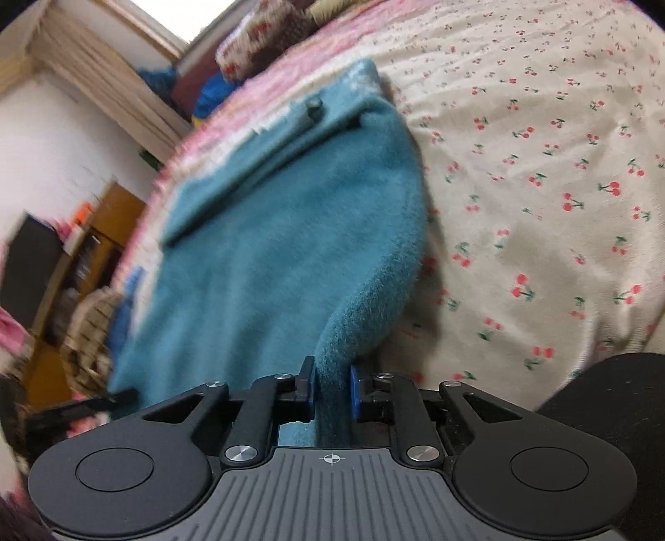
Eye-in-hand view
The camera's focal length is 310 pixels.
Under 110 inches from the camera, the wooden cabinet @ column 104, row 233? Reply YES or NO.
=> YES.
How far from the camera would you say point column 526, row 256 is? Give it in inches.
=> 6.3 inches.
How long would a straight line from the wooden cabinet @ column 104, row 233 to point column 526, row 256 be? Give it in inches.
=> 66.8 inches.
